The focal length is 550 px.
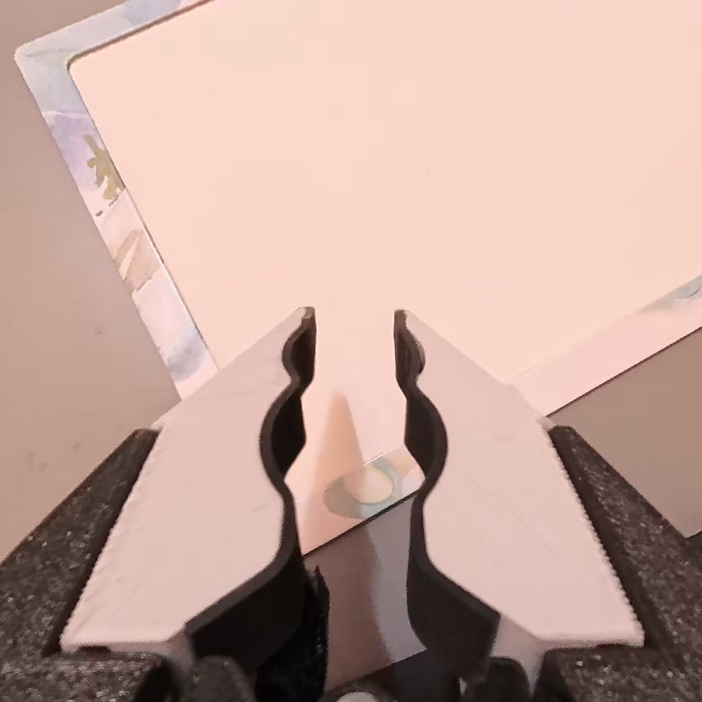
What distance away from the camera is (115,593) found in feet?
0.220

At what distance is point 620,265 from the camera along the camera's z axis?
194mm

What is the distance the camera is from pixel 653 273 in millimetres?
193

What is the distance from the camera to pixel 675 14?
220mm

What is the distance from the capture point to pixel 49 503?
0.175 m

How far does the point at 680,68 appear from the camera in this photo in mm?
214

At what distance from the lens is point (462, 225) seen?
0.198 m

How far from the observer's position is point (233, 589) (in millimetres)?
67

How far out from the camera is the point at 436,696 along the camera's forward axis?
0.146 meters
